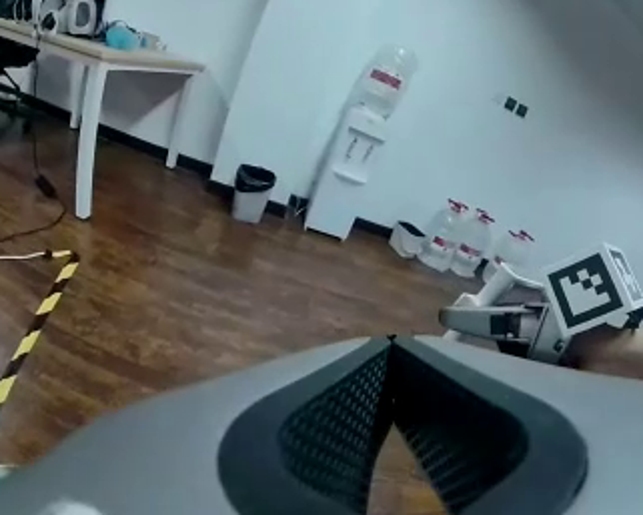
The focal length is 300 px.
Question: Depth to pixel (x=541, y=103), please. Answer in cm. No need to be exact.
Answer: Somewhere near 174 centimeters.

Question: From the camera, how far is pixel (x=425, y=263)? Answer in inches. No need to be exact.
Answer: It's roughly 88 inches from the lens.

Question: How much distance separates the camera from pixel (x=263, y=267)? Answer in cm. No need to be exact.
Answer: Roughly 157 centimeters.

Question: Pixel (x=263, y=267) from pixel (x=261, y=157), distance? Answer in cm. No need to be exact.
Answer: Around 75 centimeters.

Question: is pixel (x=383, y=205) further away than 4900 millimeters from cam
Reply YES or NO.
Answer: NO

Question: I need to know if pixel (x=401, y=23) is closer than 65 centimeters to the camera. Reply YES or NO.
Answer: NO

